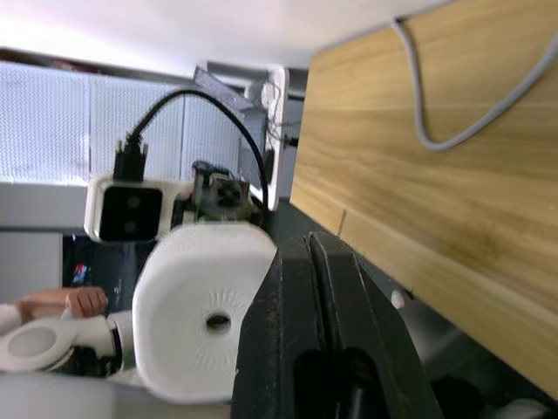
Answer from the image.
Is the gap between the camera and pixel 490,192 smaller than 120 millimeters? Answer: no
Is the gap between the camera and pixel 459,23 smaller than 200 millimeters? Answer: no
Is the gap between the camera and pixel 336,59 smaller than 1000 millimeters? Answer: yes
Is the gap between the camera and pixel 445,23 smaller than 600 millimeters? Answer: yes
Is the gap between the camera and pixel 526,249 smaller than 460 millimeters? Answer: yes
